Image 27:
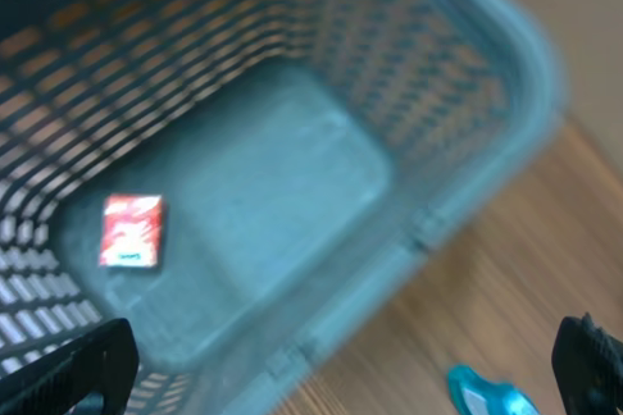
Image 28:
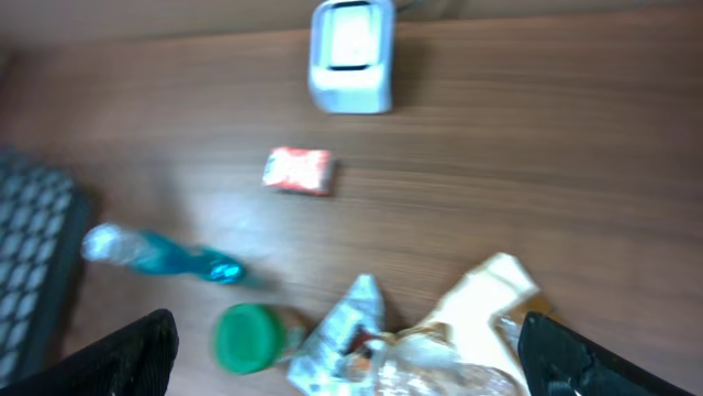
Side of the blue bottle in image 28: left.
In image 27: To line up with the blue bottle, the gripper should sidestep right.
